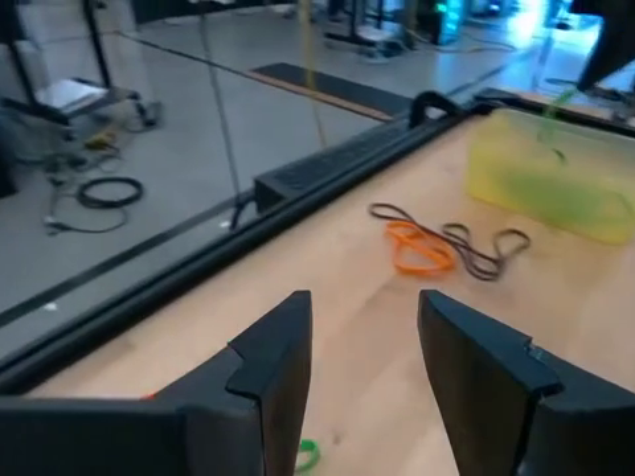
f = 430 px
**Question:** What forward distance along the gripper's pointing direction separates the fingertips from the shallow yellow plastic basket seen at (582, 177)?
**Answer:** about 31.3 centimetres

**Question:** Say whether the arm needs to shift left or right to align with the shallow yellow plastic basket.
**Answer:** right

